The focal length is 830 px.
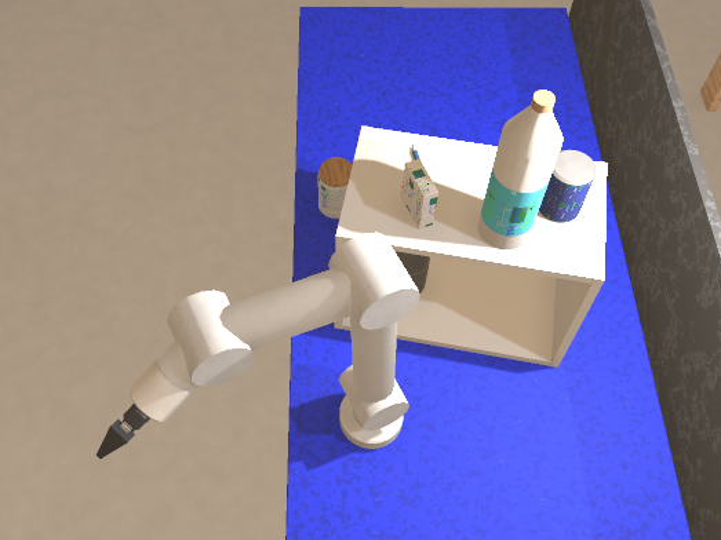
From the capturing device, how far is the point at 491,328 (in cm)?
165.0

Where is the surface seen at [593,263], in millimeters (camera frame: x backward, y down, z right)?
(-1370, -10, 383)

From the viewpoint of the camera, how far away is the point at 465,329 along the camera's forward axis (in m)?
1.646

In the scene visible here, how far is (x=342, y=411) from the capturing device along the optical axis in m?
1.524

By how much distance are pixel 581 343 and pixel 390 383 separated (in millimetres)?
485

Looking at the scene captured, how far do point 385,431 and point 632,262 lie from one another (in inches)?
26.58

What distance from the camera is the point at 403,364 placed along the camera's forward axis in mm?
1618

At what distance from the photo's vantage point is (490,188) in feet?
4.254

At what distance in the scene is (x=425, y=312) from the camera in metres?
1.665

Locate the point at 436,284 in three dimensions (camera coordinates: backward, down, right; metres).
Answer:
(-1.701, 0.030, 0.156)

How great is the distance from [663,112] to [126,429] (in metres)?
1.157

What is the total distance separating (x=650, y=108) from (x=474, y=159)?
444 mm

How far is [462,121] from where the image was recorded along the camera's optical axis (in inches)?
77.36

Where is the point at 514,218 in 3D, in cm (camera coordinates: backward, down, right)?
(-130.3, -8.1, 24.2)

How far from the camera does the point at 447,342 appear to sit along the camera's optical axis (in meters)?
1.630

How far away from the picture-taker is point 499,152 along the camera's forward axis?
1225 mm
